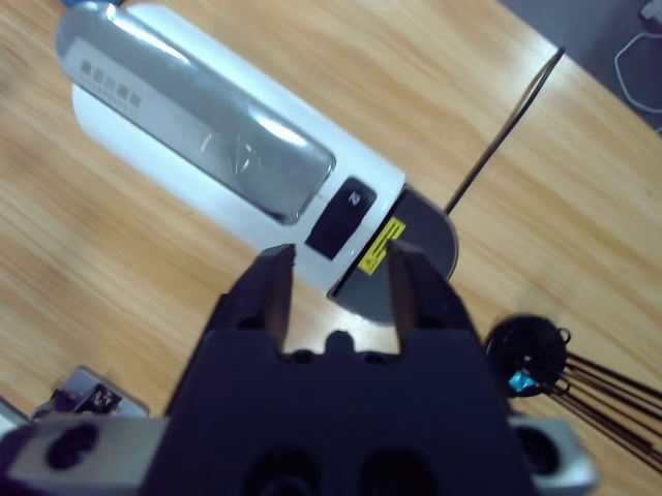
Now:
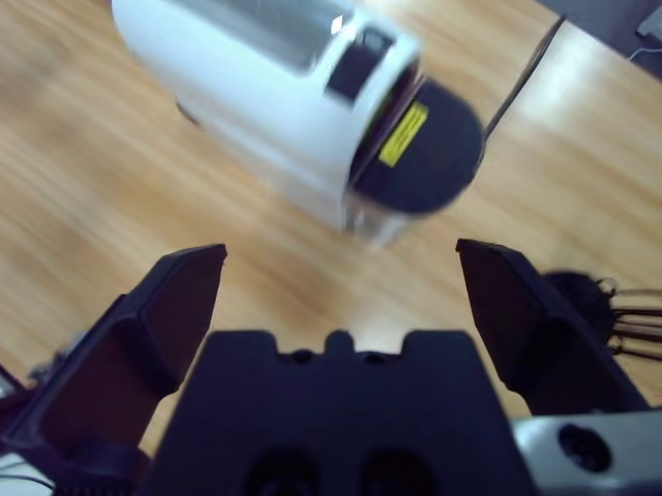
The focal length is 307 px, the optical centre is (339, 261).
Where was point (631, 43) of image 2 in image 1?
[632, 24]
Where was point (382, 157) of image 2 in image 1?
[360, 266]
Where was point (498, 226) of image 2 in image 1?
[471, 271]
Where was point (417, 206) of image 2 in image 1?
[391, 314]
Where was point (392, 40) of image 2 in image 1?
[371, 198]
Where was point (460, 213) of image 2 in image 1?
hidden
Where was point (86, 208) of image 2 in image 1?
[66, 246]
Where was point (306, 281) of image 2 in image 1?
[290, 321]
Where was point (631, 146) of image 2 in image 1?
[607, 193]
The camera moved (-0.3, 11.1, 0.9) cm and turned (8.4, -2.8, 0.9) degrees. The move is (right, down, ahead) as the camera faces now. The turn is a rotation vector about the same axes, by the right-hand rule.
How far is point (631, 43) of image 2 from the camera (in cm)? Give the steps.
In image 1: (632, 24)
Lens distortion: too large to triangulate
Estimated depth ≈ 119.1 cm
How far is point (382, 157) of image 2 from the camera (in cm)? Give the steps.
In image 1: (360, 266)
Lens distortion: small
Corrected for the turn = (360, 266) rotated by (-8.4, 2.8, -0.9) degrees = (376, 311)
Parallax in y = 311 - 157 = 154 px
Pixels from centre = 311 - 261 = 50 px
Depth = (focal length · move down - pixels from centre · move ahead) / parallax = (307 · 11.1 - 50 · 0.9) / 154 = (3407.7 - 45) / 154 = 3362.7 / 154 = 21.8 cm
